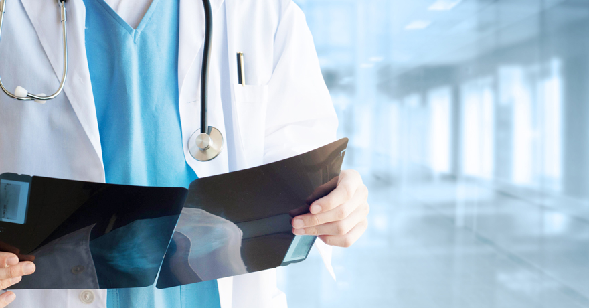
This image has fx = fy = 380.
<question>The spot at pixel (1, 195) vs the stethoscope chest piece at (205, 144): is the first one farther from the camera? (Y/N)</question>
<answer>N</answer>
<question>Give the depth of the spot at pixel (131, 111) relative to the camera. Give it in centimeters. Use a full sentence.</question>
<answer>From the viewpoint of this photo, the spot at pixel (131, 111) is 47.9 cm away.</answer>
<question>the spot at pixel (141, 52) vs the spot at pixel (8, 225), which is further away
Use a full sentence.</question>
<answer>Comparing how far the spot at pixel (141, 52) and the spot at pixel (8, 225) are from the camera, the farther is the spot at pixel (141, 52).</answer>
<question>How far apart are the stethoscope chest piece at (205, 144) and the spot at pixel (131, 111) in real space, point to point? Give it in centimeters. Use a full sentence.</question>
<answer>The estimated distance from the spot at pixel (131, 111) to the stethoscope chest piece at (205, 144) is 10.7 cm.</answer>
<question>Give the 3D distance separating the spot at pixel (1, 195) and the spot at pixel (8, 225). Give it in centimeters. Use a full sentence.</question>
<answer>The straight-line distance between the spot at pixel (1, 195) and the spot at pixel (8, 225) is 3.3 cm.</answer>
